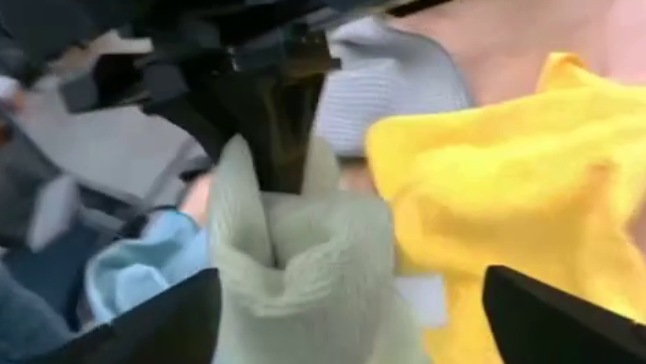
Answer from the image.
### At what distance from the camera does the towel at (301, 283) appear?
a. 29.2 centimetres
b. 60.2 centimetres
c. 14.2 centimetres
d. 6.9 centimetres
c.

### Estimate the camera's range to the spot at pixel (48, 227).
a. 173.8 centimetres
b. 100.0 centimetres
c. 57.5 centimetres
b.

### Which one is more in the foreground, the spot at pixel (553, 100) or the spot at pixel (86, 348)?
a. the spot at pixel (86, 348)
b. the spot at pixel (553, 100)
a.

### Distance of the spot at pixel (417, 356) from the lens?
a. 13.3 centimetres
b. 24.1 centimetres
b.

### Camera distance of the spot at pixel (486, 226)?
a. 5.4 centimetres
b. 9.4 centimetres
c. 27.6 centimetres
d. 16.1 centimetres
c.

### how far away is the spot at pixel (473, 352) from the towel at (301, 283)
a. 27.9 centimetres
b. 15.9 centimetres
b.

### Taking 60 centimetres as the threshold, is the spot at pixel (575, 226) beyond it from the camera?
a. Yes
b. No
b.

